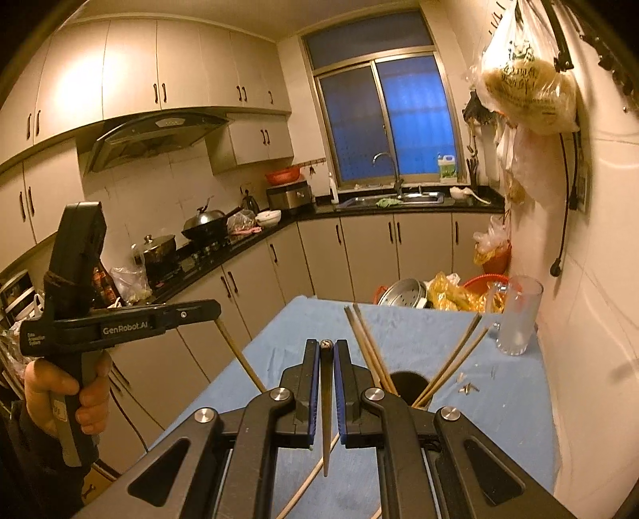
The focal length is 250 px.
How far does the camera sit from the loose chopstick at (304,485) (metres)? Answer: 0.270 meters
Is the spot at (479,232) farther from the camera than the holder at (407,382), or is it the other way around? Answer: the spot at (479,232)
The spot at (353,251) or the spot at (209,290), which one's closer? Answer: the spot at (209,290)
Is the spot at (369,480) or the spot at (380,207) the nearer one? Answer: the spot at (369,480)
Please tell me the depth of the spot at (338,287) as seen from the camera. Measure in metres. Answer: 1.929 meters
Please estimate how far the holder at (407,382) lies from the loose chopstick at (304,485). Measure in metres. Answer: 0.224 meters
